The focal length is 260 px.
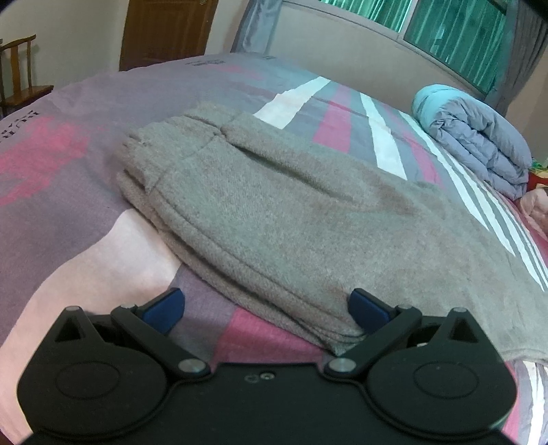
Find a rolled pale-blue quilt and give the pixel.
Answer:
(480,144)

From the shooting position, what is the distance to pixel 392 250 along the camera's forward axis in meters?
0.154

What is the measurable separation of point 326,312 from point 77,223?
16.2 cm

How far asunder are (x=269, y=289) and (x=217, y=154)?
0.094m

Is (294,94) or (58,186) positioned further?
(294,94)

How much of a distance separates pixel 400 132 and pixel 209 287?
25.26 inches

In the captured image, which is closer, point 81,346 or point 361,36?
point 81,346

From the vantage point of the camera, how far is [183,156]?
0.470 ft

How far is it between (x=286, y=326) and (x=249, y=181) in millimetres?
90

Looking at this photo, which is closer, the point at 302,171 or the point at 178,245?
the point at 178,245

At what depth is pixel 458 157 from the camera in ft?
2.143

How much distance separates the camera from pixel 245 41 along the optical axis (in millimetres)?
1158

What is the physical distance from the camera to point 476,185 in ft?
1.675

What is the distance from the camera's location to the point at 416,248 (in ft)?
0.527

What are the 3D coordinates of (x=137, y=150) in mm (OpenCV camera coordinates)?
(-78, -50, 131)

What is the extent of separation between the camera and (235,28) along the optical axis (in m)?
1.214

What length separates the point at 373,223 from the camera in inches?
6.58

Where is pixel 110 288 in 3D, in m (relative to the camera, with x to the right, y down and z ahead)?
(-0.084, 0.029, 0.115)
